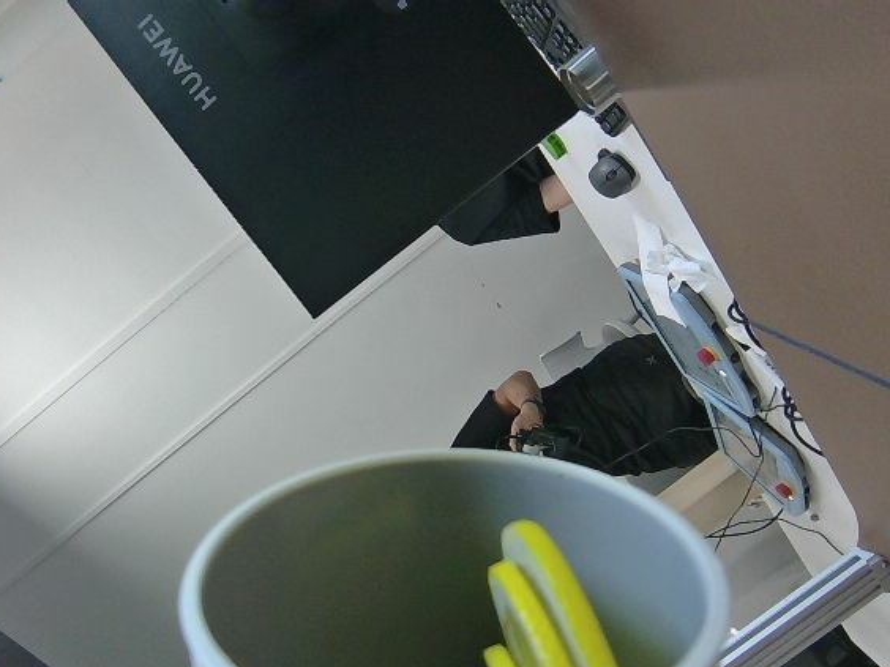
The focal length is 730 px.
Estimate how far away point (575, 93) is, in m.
0.68
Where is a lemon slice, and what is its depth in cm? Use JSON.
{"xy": [527, 544], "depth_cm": 12.4}
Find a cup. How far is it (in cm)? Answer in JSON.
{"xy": [338, 607], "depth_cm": 14.6}
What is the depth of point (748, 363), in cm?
117.6
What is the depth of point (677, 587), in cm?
12.1
